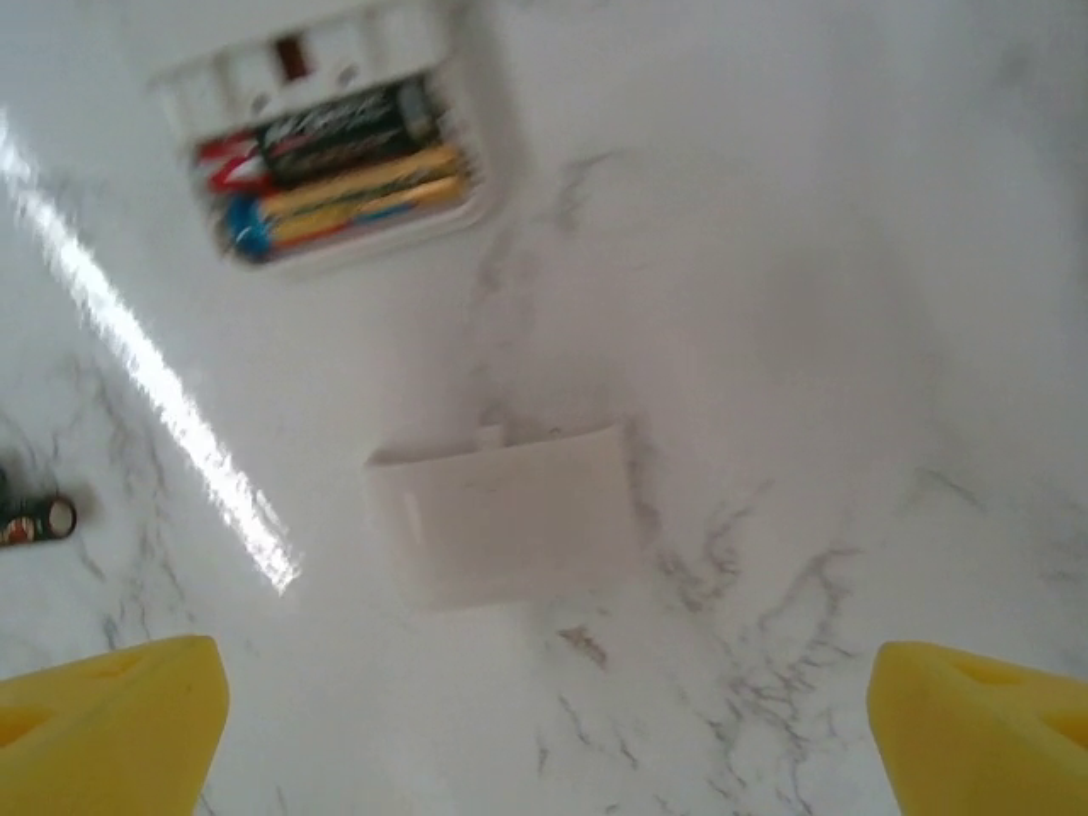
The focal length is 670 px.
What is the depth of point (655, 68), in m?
0.125
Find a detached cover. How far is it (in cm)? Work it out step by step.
Pixel: (502, 510)
Edge pixels: (381, 530), (631, 498)
Span in the image = √((631 − 381)² + (530 − 498)²) = 252 px
Actual span ≈ 5.6 cm
Distance from the camera = focal length × actual span ÷ span in the image = 670 × 5.6 ÷ 252 = 14.9 cm
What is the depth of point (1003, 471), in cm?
14.7
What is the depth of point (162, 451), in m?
0.143
